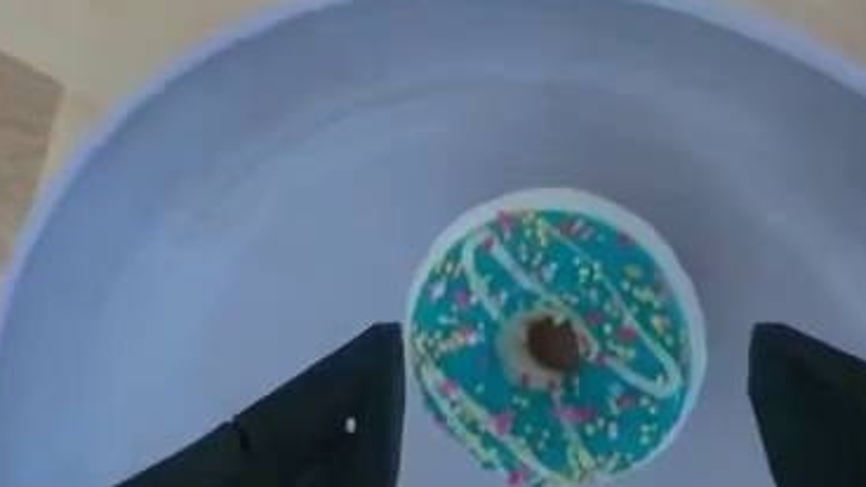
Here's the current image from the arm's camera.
fingers-to-purple plate near (177, 267) vertical offset, gripper frame:
0.1 cm up
jaw alignment to the tiny teal donut near (551, 347):
0.4 cm left / 0.0 cm up
TCP lateral offset to the purple plate near (177, 267):
6.9 cm left
